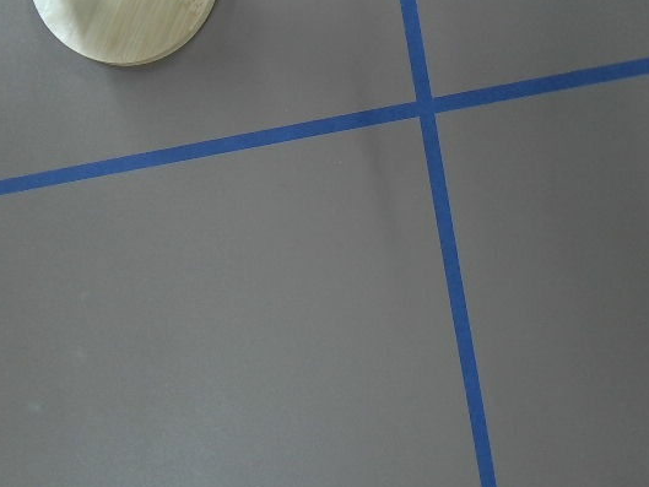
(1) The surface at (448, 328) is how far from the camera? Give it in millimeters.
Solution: I'd estimate 375 millimeters.
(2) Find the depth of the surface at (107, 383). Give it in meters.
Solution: The depth is 0.405 meters.
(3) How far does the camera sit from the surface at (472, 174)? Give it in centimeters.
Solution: Around 36.5 centimeters.
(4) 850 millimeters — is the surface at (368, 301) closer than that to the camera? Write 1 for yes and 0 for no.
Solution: 1
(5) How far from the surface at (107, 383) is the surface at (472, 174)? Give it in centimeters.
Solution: Roughly 28.8 centimeters in a straight line.
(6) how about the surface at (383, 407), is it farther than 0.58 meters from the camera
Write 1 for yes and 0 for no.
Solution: 0
